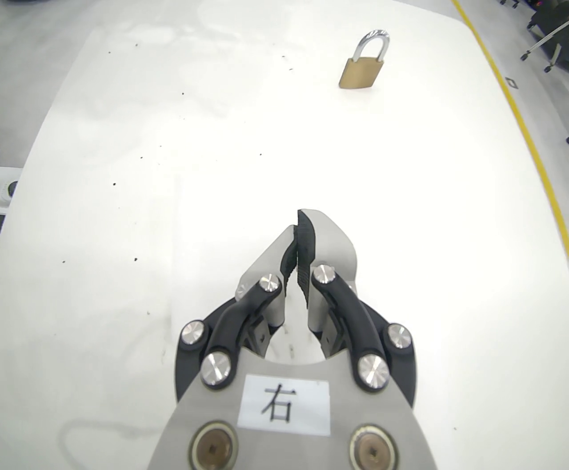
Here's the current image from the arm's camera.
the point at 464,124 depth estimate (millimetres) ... 270
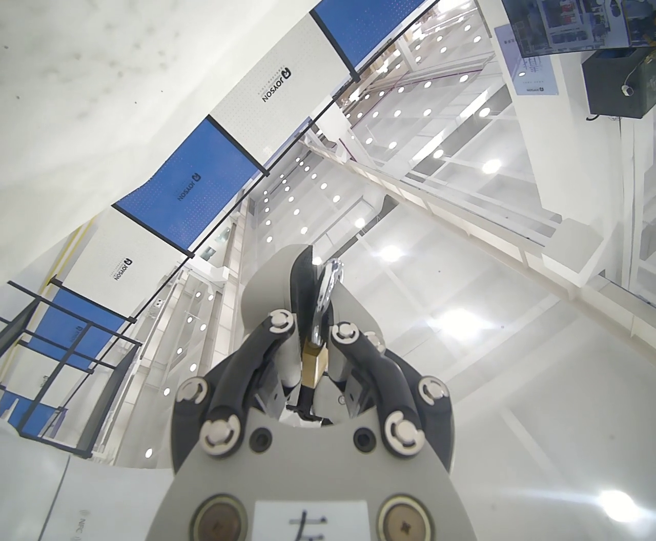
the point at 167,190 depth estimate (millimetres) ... 2815
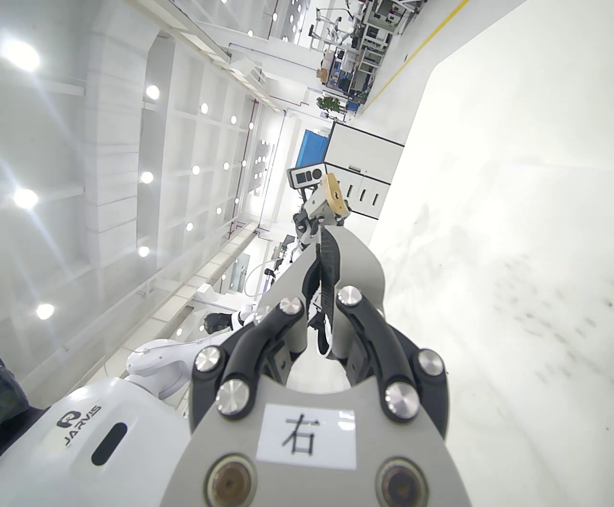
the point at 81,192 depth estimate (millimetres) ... 2766
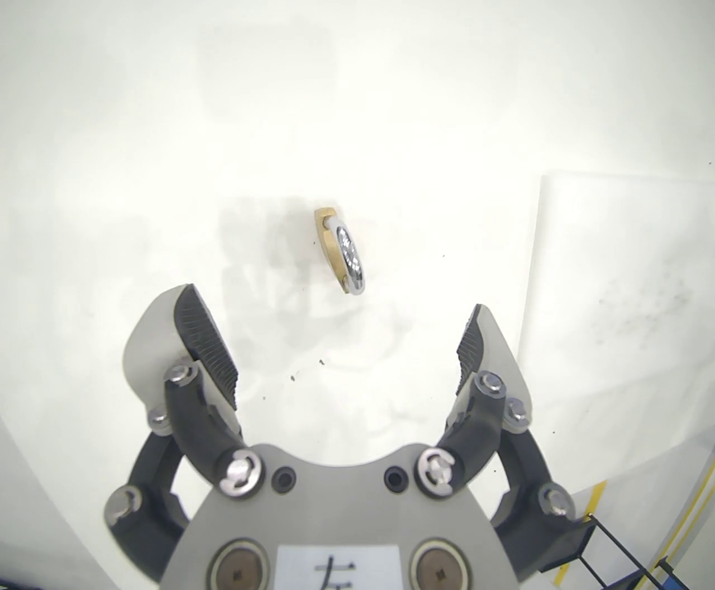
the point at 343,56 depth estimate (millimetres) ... 137
